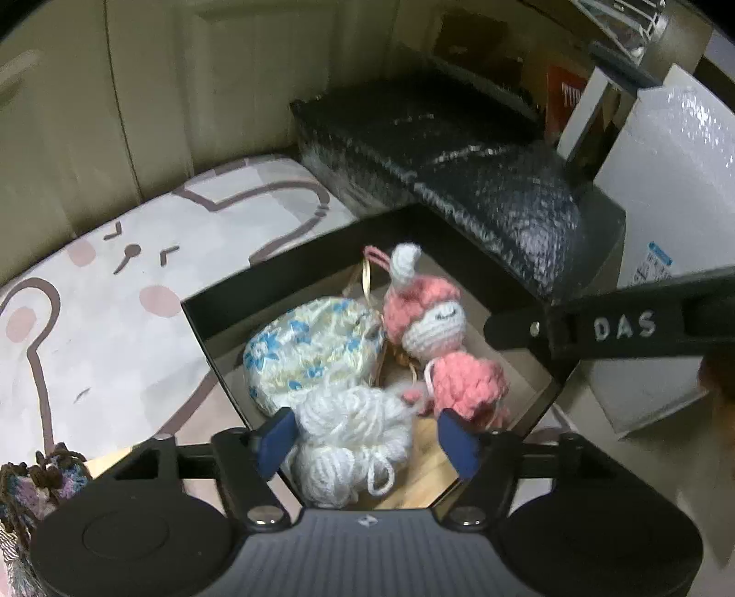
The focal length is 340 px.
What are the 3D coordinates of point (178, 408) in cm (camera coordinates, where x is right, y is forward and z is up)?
(-13.0, 20.8, -5.1)

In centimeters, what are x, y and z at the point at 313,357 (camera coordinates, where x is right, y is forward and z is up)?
(-3.3, 21.3, -1.3)

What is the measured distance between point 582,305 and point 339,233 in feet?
0.586

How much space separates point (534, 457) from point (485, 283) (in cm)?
18.8

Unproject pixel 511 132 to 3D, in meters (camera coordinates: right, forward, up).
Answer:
(0.177, 0.337, 0.248)

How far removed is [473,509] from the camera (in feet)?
0.203

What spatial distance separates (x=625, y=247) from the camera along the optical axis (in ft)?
1.087

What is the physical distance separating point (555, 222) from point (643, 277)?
0.607 feet

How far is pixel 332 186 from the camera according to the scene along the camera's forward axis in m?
0.349

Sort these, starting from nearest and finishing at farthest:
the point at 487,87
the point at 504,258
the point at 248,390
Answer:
the point at 248,390
the point at 504,258
the point at 487,87

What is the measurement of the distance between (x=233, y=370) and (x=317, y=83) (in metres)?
0.362

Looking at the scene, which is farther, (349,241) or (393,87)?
(393,87)

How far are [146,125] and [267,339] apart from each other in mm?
275

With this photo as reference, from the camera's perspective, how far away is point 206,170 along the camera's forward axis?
34.8cm

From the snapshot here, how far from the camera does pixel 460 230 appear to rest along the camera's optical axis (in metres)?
0.245

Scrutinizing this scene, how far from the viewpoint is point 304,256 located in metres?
0.226

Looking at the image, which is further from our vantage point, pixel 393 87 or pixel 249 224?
pixel 393 87

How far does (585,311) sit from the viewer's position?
8.6 centimetres

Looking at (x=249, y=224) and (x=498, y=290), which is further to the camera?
(x=249, y=224)

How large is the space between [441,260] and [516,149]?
18.3 centimetres

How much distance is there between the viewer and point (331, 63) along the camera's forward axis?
32.7cm

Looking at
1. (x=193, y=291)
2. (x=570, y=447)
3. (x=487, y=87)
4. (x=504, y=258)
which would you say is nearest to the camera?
(x=570, y=447)

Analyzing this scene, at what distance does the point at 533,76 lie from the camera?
19.20 inches
